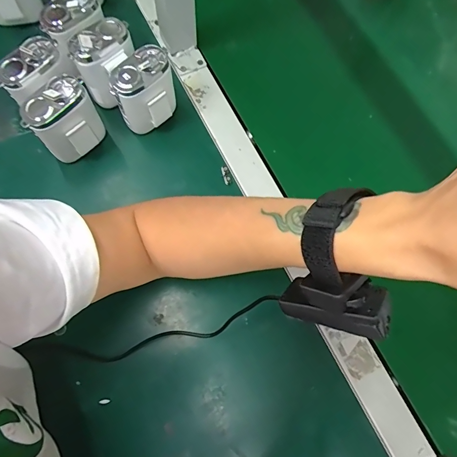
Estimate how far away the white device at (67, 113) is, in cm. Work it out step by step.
Opposite edges: (38, 90), (92, 149)
Actual size ≈ 8.8 cm
Size in the image = √((92 - 38)² + (149 - 90)²) = 80 px
Focal length ≈ 350 px
Distance = focal length × actual size / size in the image = 350 × 8.8 / 80 = 38.5 cm
